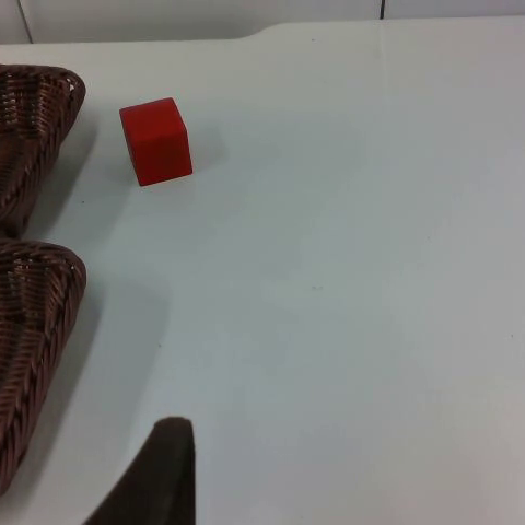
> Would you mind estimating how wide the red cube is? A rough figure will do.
roughly 5 centimeters
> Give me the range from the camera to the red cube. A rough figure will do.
roughly 56 centimeters
